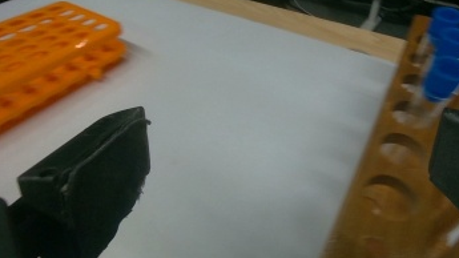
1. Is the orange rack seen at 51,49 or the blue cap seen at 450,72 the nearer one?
blue cap
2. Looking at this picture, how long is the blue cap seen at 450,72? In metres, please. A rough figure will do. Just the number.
0.02
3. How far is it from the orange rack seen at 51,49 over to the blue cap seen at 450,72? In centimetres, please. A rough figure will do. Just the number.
34
